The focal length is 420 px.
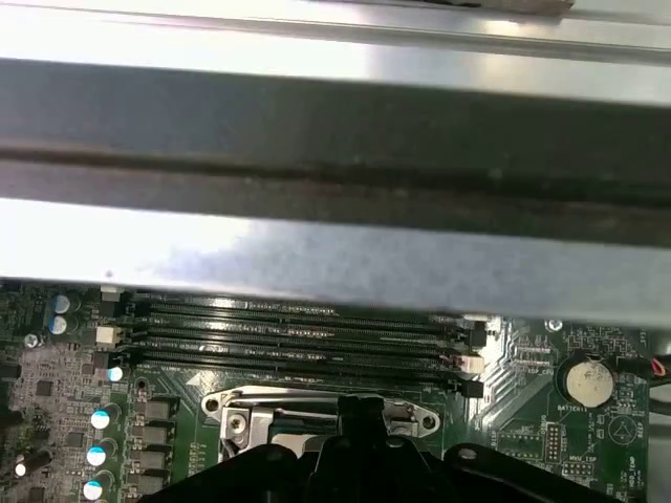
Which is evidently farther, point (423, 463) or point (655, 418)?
point (655, 418)

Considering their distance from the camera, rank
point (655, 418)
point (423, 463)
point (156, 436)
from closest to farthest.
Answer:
1. point (423, 463)
2. point (156, 436)
3. point (655, 418)

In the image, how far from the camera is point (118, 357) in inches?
6.70

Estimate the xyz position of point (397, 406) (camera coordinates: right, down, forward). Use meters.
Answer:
(0.027, 0.063, 0.175)

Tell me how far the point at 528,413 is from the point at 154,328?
0.546ft

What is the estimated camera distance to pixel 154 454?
172mm

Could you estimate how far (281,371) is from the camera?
180mm

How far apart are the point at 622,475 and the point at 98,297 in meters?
0.24

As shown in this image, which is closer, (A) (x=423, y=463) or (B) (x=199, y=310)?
(A) (x=423, y=463)

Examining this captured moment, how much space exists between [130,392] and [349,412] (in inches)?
4.07

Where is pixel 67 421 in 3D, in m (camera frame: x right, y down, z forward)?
(-0.116, 0.072, 0.180)

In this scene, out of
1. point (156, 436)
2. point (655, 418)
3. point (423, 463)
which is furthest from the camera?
point (655, 418)

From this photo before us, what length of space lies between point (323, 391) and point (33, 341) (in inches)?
5.07

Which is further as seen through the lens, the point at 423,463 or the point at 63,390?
the point at 63,390

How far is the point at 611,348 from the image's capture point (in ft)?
0.59

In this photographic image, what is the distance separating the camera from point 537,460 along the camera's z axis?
0.18 metres

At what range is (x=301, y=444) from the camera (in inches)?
6.66

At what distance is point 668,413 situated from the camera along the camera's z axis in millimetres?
194

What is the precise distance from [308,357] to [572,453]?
12.2 centimetres

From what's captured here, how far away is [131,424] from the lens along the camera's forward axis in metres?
0.18

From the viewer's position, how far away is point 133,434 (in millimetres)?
178

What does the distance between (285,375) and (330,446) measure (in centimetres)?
7.2

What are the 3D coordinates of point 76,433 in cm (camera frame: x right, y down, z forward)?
(-11.1, 7.7, 17.8)
